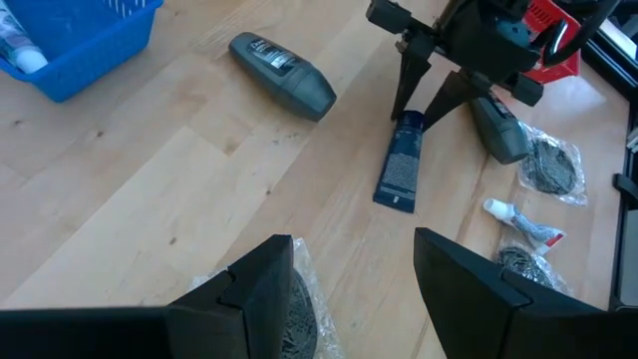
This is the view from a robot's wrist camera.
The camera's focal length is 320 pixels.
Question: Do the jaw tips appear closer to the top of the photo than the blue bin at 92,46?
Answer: No.

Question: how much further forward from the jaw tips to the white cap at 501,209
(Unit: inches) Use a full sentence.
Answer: The forward offset of the white cap at 501,209 from the gripper's fingertips along the tool axis is 9.0 in.

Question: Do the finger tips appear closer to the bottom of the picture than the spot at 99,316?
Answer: No.

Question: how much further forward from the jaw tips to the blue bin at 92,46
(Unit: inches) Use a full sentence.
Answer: The forward offset of the blue bin at 92,46 from the gripper's fingertips along the tool axis is 5.4 in.

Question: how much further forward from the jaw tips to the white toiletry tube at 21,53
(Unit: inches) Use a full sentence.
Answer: The forward offset of the white toiletry tube at 21,53 from the gripper's fingertips along the tool axis is 5.8 in.

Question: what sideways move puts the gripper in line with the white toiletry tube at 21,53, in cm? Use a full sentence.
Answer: With respect to the gripper tips, the lateral displacement of the white toiletry tube at 21,53 is 22.3 cm to the left.

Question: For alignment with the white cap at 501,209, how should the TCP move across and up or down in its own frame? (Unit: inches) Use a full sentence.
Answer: In the gripper frame, pointing the fingers straight at the white cap at 501,209 calls for a shift of 7.5 in to the right and 3.7 in down.

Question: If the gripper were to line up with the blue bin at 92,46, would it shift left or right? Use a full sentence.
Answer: Horizontally, the blue bin at 92,46 is offset from the gripper to the left.

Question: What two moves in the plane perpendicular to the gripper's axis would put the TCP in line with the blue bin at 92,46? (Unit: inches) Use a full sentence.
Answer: The in-plane displacement from the gripper axis to the blue bin at 92,46 amounts to 6.5 in to the left and 2.7 in up.

